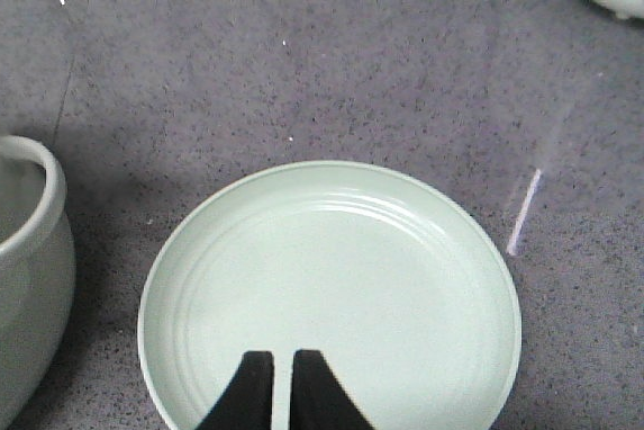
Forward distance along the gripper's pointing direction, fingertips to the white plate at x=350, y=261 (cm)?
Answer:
20.9 cm more.
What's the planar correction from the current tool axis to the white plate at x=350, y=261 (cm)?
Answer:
Go 4.2 cm right and 5.3 cm down.
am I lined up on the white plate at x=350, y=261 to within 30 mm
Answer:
No.
